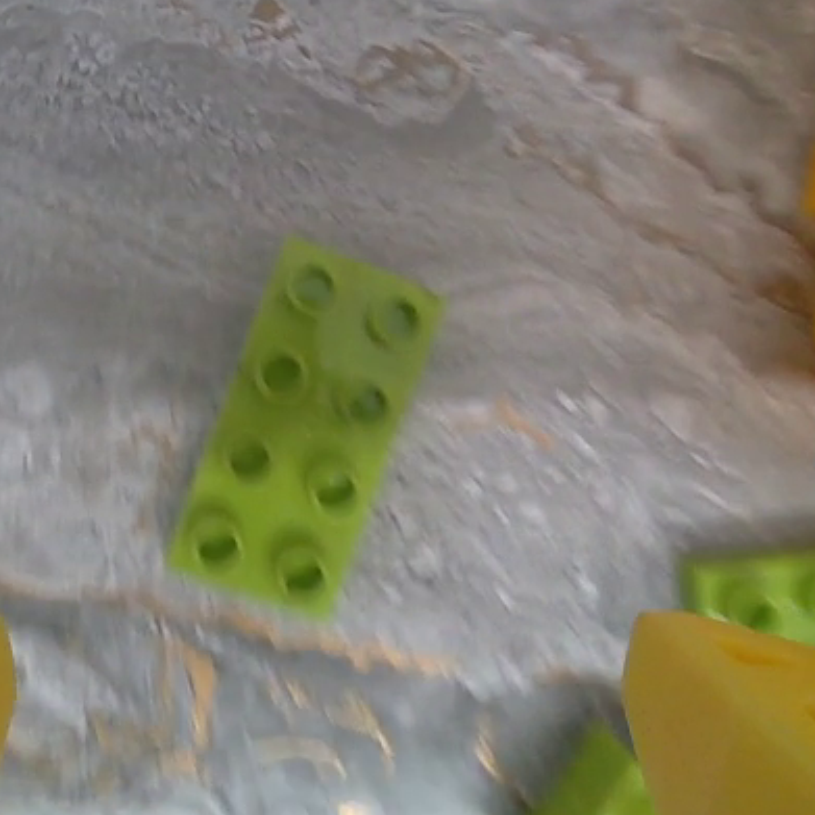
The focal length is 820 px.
**What left-right and up-down translation of the end effector aligns it with the green brick at (340, 338), leaving depth alone?**
Right 0.4 cm; up 1.0 cm

**Tool tip moves 10 cm along its heading. Still short of the green brick at (340, 338) afterwards? (Y/N)**
N

